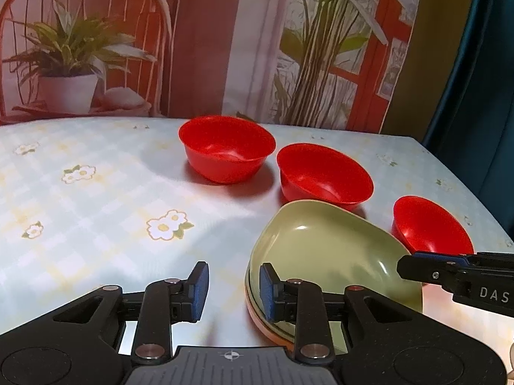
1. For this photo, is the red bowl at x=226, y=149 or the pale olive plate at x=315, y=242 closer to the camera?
Going with the pale olive plate.
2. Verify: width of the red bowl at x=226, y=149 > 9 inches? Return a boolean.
false
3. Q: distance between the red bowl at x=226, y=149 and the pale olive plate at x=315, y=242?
Close to 20.3 centimetres.
